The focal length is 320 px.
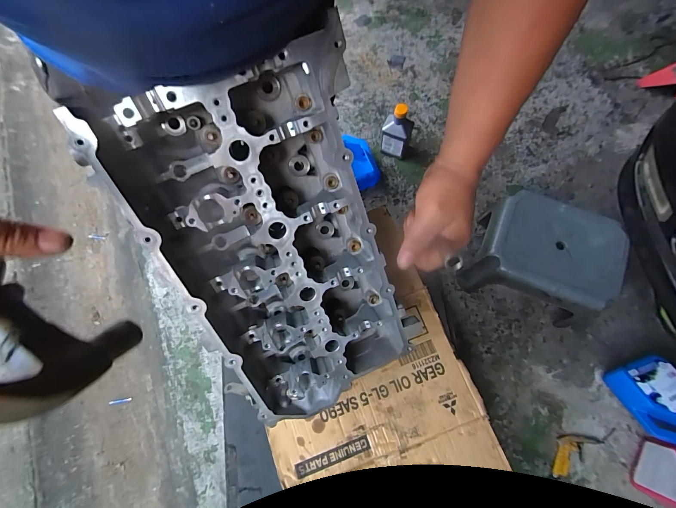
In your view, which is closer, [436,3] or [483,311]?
[483,311]

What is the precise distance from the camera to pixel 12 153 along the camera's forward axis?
1.31 metres

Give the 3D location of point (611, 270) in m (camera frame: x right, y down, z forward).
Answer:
(0.701, 0.042, 0.816)

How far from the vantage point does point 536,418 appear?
36.19 inches

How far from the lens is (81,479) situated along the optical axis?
0.96 meters

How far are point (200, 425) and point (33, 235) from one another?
3.106 feet

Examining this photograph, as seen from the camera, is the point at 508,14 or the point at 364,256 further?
the point at 364,256

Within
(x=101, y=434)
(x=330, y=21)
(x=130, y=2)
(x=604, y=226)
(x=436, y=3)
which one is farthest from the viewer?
(x=436, y=3)

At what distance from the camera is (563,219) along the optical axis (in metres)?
0.90

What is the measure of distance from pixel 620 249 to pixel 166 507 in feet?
4.79

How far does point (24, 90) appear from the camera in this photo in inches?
56.04

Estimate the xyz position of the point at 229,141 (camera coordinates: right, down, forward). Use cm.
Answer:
(-11.1, -11.5, 32.7)

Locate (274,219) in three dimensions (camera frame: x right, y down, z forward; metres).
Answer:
(-0.074, -0.040, 0.366)

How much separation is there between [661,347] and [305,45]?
4.003ft

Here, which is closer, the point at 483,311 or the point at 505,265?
the point at 505,265

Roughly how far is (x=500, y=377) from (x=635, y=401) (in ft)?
1.05

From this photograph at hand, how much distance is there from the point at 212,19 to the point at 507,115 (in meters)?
0.25

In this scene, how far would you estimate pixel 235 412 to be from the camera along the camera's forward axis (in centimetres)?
59.3

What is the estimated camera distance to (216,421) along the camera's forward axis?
0.96 meters

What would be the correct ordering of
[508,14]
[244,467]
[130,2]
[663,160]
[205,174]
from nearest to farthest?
[130,2], [508,14], [205,174], [244,467], [663,160]

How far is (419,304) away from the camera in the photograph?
63.0cm

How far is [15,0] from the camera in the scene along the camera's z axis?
0.18 meters

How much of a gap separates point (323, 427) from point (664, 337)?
104.4cm
